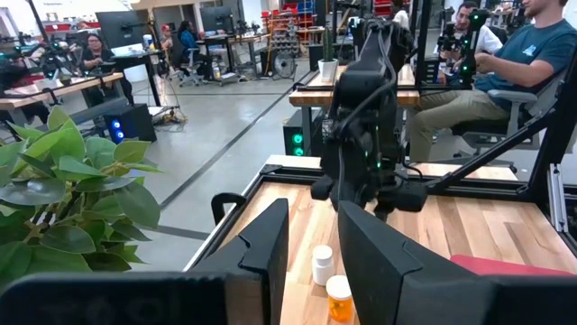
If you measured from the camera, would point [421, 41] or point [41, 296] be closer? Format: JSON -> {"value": "point [41, 296]"}
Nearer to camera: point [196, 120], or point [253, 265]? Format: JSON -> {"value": "point [253, 265]"}
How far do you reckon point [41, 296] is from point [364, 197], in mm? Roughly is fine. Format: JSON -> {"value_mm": 390}
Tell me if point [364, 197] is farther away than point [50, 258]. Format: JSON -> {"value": true}
